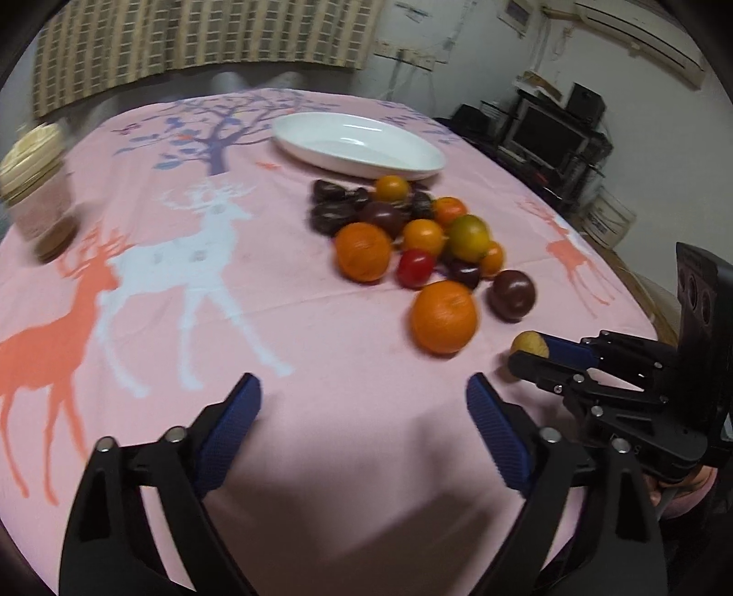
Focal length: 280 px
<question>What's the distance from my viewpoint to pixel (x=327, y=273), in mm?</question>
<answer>201</answer>
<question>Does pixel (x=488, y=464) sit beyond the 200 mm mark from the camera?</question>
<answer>No.</answer>
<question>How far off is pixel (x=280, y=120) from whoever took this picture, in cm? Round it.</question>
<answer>34</answer>
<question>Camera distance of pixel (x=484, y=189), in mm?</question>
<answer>397</answer>
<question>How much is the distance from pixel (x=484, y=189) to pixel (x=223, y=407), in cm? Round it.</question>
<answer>45</answer>
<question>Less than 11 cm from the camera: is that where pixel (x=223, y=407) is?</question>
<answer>Yes.</answer>
